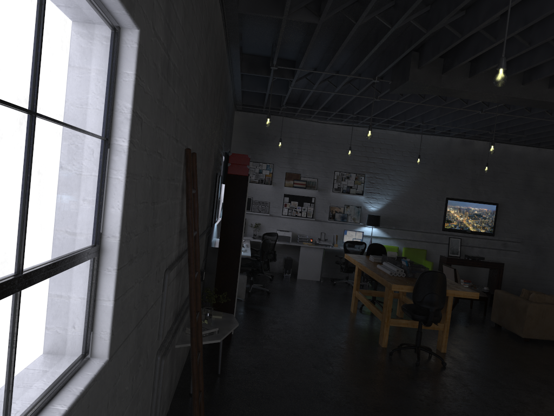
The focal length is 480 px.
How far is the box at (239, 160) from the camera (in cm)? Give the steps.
Endpoints: (228, 158), (250, 160)
Real span ≈ 26.4 cm
Span in pixels = √((250 - 228)² + (160 - 158)²) = 22 px
Depth = focal length · real span / span in pixels = 480 · 26.4 / 22 = 576.0 cm
